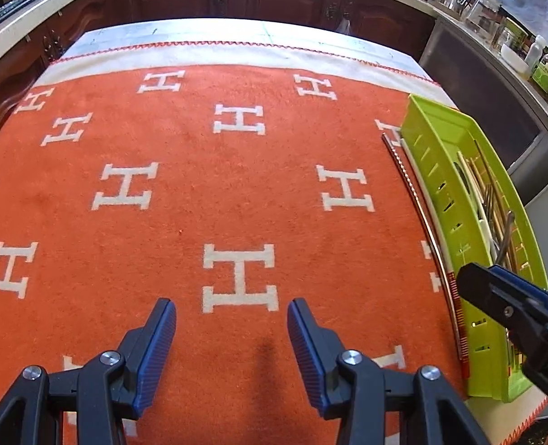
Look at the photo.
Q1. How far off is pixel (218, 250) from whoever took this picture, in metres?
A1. approx. 0.176 m

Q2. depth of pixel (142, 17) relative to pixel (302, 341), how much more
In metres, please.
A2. approx. 0.539 m

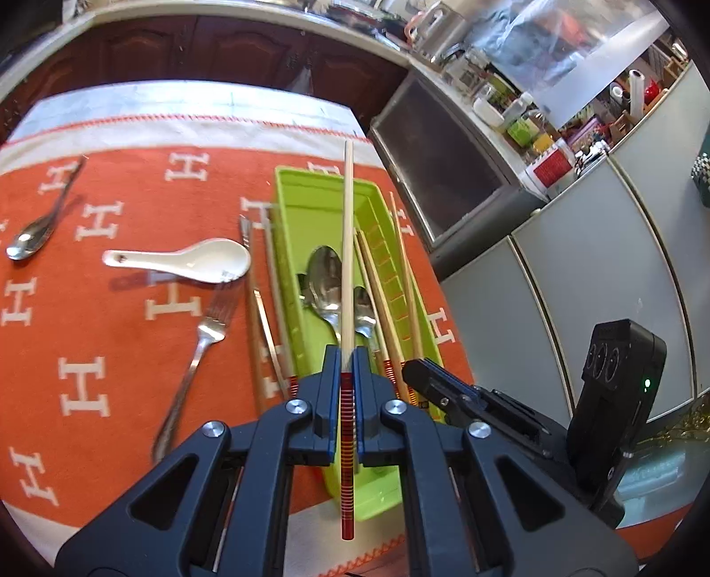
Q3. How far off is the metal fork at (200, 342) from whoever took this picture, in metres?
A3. approx. 0.181 m

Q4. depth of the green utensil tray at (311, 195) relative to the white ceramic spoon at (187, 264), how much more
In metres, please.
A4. approx. 0.087 m

